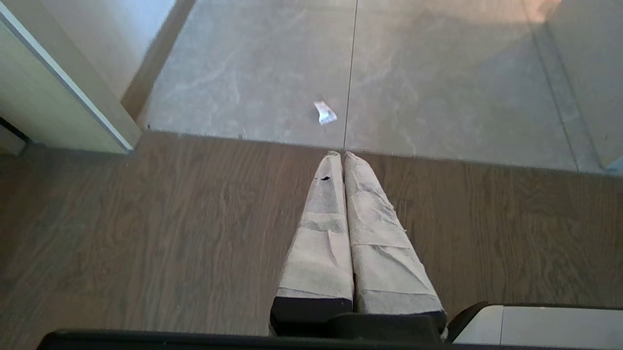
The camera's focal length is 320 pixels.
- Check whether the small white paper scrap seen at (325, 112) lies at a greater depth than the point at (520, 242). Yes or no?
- Yes.
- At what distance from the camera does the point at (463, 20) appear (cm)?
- 115.0cm.
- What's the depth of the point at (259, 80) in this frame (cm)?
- 101.2cm.
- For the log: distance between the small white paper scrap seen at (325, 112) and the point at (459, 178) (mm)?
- 416mm.
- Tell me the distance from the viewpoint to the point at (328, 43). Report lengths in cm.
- 109.4cm.
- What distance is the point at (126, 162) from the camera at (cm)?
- 85.7cm.
